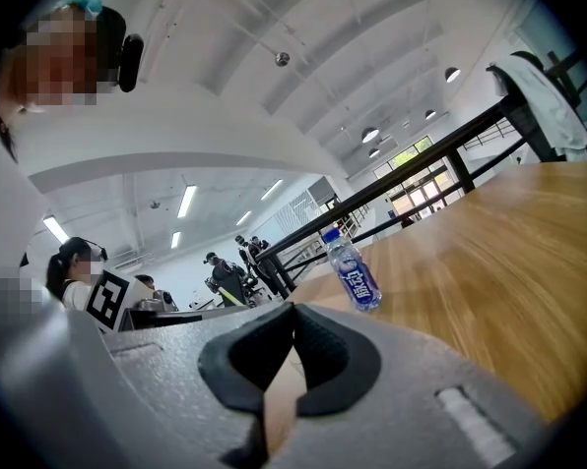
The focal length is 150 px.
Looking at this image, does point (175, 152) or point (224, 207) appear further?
point (224, 207)

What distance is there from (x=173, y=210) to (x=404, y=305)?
5.110 m

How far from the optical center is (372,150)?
17.207 ft

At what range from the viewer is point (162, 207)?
3.201m

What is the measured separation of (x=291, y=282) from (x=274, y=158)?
191.8 centimetres

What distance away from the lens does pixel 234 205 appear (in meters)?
5.084

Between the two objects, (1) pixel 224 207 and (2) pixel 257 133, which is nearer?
(2) pixel 257 133

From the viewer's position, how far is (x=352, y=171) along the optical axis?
596.7 centimetres

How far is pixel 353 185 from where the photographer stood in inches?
235.02

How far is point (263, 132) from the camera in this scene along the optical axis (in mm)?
2359

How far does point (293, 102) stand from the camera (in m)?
2.856

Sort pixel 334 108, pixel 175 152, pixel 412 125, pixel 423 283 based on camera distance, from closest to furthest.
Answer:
1. pixel 423 283
2. pixel 175 152
3. pixel 334 108
4. pixel 412 125

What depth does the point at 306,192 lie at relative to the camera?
5.415 m

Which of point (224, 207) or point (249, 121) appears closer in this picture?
point (249, 121)

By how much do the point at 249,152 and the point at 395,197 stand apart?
6.424 m

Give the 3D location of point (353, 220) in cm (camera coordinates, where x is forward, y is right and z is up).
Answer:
(486.8, 202.7, 46.3)

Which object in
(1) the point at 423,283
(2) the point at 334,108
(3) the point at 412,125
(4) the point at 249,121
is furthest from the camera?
(3) the point at 412,125

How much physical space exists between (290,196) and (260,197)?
44.27 inches

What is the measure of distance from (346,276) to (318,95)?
446.0cm

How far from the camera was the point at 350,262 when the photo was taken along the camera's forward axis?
0.995 feet

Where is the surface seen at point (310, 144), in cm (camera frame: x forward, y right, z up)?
(410.9, 54.1, 276.5)

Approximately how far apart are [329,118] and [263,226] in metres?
4.354

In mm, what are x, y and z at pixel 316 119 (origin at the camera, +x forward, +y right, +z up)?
(3679, 700, 3368)
